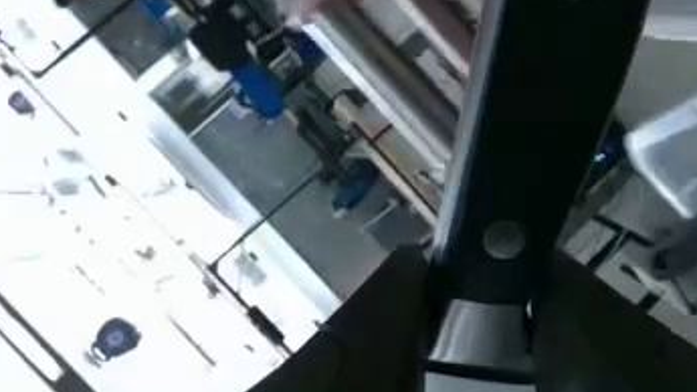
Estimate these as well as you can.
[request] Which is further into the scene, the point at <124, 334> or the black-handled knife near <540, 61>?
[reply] point at <124, 334>
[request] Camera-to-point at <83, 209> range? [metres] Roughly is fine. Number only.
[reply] 4.1
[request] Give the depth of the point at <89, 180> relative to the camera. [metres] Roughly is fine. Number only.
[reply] 4.1
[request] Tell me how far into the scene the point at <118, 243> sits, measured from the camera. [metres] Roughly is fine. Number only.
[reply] 4.2
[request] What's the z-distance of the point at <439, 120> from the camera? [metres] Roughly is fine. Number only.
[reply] 0.3
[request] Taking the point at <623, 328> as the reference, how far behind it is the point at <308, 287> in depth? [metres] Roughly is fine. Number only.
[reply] 4.2
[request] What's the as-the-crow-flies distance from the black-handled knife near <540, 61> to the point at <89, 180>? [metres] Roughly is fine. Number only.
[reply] 4.3
